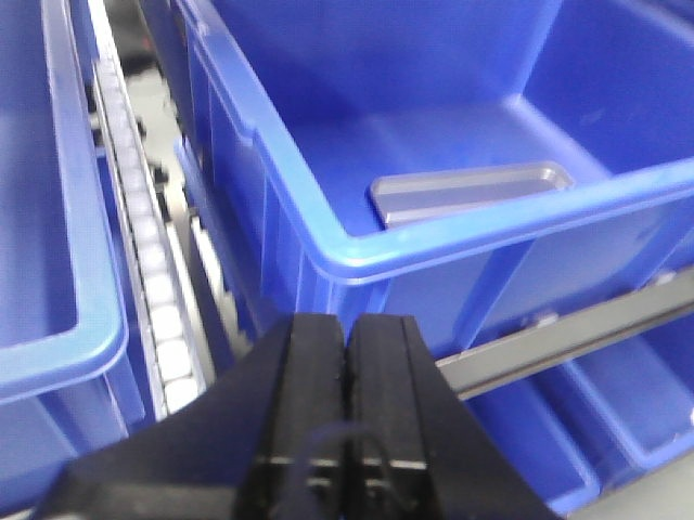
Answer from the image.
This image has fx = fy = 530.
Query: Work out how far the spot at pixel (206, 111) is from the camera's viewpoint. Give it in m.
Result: 0.439 meters
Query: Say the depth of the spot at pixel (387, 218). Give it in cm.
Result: 51.7 centimeters
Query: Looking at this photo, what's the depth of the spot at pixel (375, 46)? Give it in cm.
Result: 58.3 centimeters
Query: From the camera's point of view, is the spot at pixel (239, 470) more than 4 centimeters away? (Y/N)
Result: Y
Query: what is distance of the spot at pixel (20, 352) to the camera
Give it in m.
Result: 0.230 meters
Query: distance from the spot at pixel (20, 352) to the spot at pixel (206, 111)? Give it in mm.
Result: 260 millimeters
